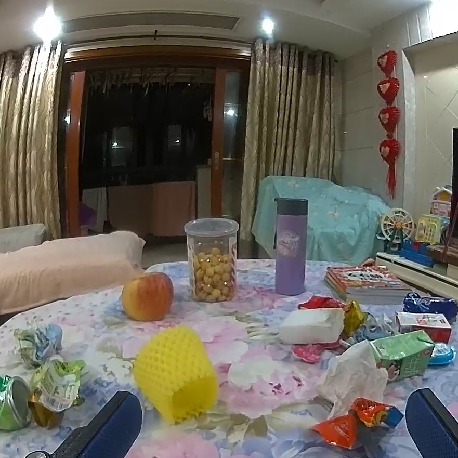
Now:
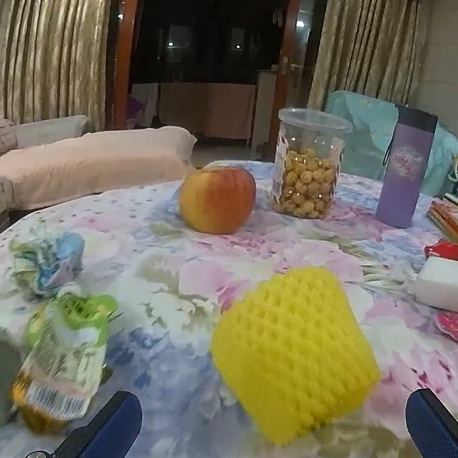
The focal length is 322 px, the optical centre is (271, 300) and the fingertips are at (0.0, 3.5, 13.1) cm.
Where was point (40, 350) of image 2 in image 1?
[45, 381]
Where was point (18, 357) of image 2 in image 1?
[29, 392]
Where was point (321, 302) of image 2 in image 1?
[180, 341]
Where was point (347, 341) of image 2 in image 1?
[194, 360]
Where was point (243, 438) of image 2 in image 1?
[155, 423]
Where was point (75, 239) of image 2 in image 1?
[56, 328]
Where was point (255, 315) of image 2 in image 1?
[147, 352]
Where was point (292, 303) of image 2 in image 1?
[165, 344]
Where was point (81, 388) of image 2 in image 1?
[67, 399]
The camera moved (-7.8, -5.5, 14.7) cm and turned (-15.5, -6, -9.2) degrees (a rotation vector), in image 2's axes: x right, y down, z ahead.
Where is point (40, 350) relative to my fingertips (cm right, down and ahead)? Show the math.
Match in image 1: (45, 381)
Lens distortion: large, but it mostly cancels out here
Corrected for the turn = (45, 381) rotated by (15.5, 6, 9.2) degrees = (93, 259)
Disparity in y = 259 - 350 = -91 px
Pixels from centre = 259 - 300 = -41 px
Depth = (focal length × move down - pixels from centre × move ahead) / disparity = (322 × (-5.5) - (-41) × 14.7) / (-91) = (-1771 - (-602.7)) / (-91) = -1168.3 / (-91) = 12.8 cm
Right of the camera ≈ -11.4 cm
Down from the camera ≈ 2.5 cm
Offset = (right, down, depth) - fingertips = (-11.4, 2.5, 12.8) - (0.0, 3.5, 13.1) = (-11.4, -1.0, -0.3) cm
Between the fingers? no
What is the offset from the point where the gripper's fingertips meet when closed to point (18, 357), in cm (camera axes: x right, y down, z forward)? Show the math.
Match in image 1: (29, 392)
Lens distortion: too large to triangulate
Depth ≈ 15.7 cm
Right of the camera ≈ -16.2 cm
Down from the camera ≈ 3.7 cm
Offset = (right, down, depth) - fingertips = (-16.2, 3.7, 15.7) - (0.0, 3.5, 13.1) = (-16.2, 0.2, 2.6) cm
Between the fingers? no
